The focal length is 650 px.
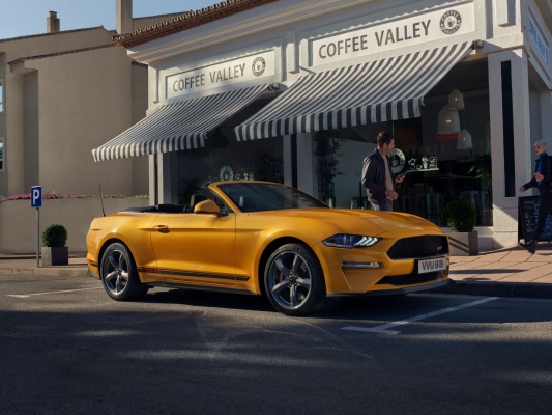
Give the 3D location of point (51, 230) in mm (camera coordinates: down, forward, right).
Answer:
(568, 16119, -5464)

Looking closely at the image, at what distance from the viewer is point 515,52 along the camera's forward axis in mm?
12026

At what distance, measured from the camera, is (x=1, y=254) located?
22998 mm

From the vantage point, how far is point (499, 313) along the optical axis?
6186mm

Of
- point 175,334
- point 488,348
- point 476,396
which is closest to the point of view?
point 476,396

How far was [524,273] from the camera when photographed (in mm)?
8388

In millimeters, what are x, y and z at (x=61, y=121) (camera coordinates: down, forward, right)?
(-3745, 28985, -9380)

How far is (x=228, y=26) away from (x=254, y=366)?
13.9 m

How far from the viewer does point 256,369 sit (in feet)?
14.0

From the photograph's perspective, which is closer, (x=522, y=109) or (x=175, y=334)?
(x=175, y=334)

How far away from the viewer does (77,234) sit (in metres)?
23.3

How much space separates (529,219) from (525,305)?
5147 millimetres

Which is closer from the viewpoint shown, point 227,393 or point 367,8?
point 227,393

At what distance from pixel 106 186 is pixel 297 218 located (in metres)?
24.9

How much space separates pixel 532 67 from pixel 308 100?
473 centimetres

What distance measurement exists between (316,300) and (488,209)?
7.91m

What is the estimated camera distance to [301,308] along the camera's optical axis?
20.2 feet

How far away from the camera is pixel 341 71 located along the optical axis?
47.7 ft

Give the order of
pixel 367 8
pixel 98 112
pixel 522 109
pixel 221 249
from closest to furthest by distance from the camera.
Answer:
pixel 221 249 < pixel 522 109 < pixel 367 8 < pixel 98 112

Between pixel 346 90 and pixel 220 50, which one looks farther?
pixel 220 50

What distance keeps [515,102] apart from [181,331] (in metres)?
8.89

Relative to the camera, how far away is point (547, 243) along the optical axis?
39.1 feet

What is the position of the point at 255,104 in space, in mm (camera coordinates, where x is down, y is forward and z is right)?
(-2703, 17095, -539)
